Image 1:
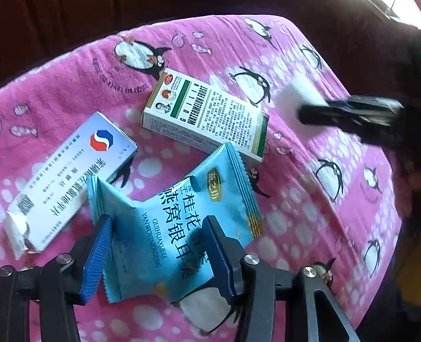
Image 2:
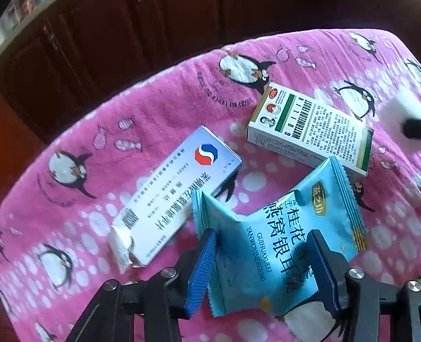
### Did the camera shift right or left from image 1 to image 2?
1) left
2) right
1

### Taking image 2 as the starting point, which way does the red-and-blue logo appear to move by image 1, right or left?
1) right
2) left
2

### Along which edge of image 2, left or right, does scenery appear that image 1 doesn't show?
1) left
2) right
1

